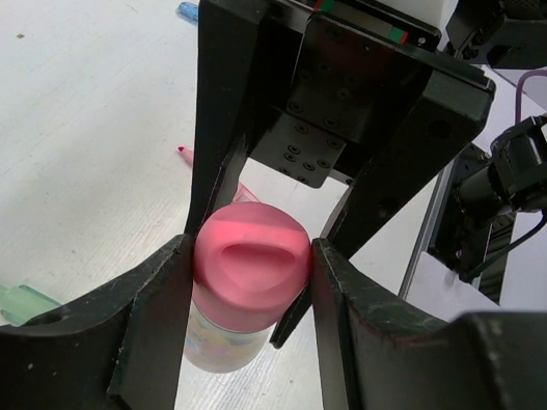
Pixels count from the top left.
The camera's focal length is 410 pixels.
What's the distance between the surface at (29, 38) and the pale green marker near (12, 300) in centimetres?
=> about 27.1 cm
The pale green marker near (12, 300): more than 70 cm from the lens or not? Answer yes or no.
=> no
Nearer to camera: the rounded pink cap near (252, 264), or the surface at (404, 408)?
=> the surface at (404, 408)
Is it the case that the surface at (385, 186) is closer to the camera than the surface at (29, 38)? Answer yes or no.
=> yes
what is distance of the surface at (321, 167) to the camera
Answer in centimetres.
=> about 18.7 cm
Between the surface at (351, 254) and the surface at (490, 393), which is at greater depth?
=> the surface at (351, 254)
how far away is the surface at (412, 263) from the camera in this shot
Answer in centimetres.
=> about 46.7 cm
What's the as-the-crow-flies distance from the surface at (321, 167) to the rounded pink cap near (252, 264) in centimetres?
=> about 7.2 cm
